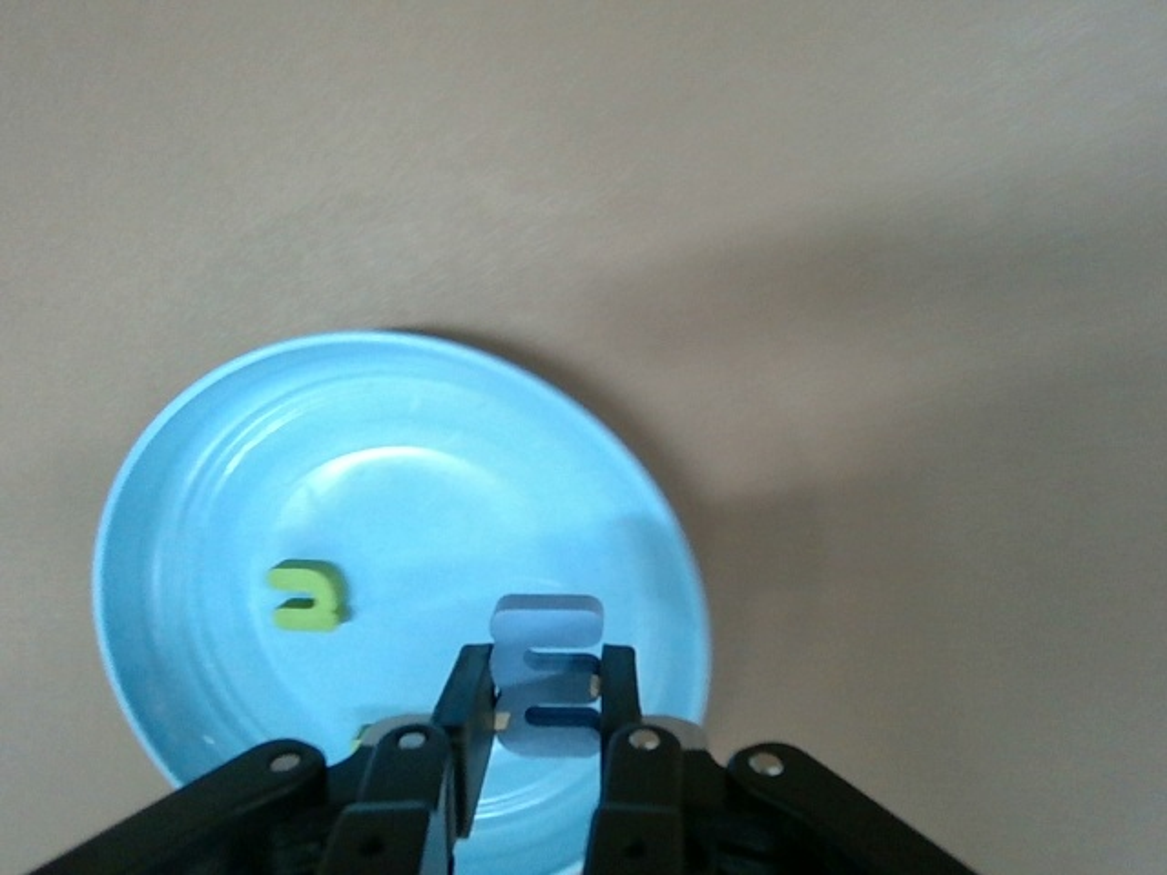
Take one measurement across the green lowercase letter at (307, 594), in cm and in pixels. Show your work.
True size ≈ 2.4 cm
Endpoints: (307, 562), (307, 631)
Size in pixels = 631 − 562 = 69 px
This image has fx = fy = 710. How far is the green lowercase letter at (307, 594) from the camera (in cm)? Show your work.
Depth = focal length × true size / size in pixels = 710 × 2.4 / 69 = 24.7 cm
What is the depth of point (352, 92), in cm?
21.0
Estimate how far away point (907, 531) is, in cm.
22.3
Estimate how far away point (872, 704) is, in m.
0.238
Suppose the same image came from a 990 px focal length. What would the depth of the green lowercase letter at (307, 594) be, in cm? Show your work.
Depth = focal length × true size / size in pixels = 990 × 2.4 / 69 = 34.4 cm
